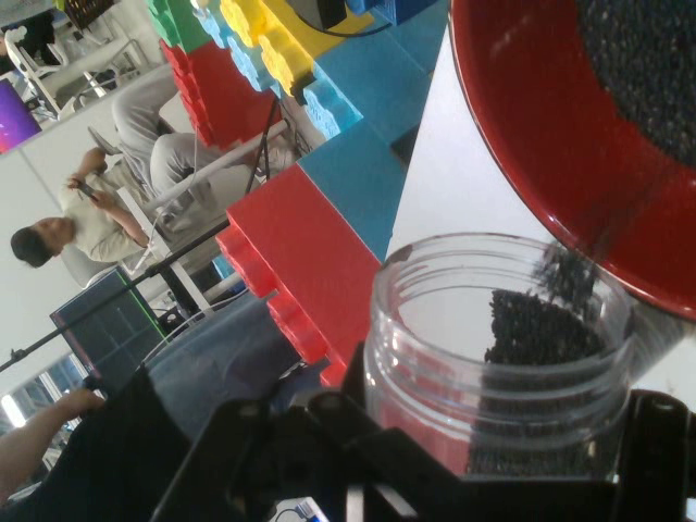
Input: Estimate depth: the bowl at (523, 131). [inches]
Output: Close to 10.1 in.
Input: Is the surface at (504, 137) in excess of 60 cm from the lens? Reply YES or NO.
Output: NO
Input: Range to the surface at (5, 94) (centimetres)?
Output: Approximately 398.4 cm.
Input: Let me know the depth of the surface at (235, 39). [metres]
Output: It's roughly 1.405 m from the lens.
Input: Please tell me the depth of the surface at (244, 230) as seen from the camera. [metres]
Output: It's 1.061 m away.
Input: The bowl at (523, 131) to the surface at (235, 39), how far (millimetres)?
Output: I get 1262 mm.
